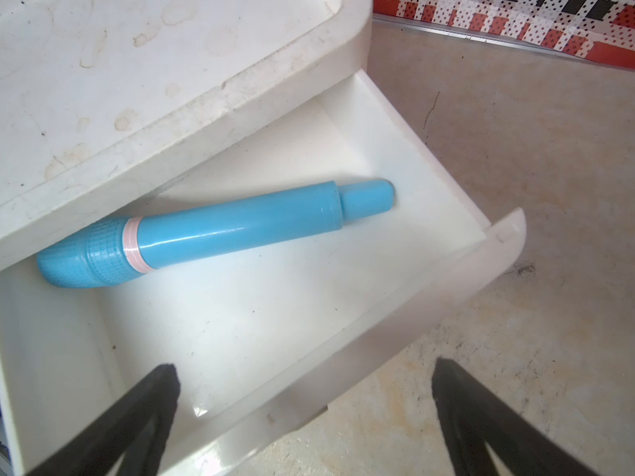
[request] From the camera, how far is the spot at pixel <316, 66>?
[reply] About 133 mm.
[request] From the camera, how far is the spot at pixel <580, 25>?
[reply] About 407 mm.
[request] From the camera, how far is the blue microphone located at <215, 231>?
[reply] About 169 mm.
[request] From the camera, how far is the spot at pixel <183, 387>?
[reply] About 173 mm.
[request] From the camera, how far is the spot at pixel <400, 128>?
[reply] About 145 mm.
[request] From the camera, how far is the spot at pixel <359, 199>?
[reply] About 177 mm.
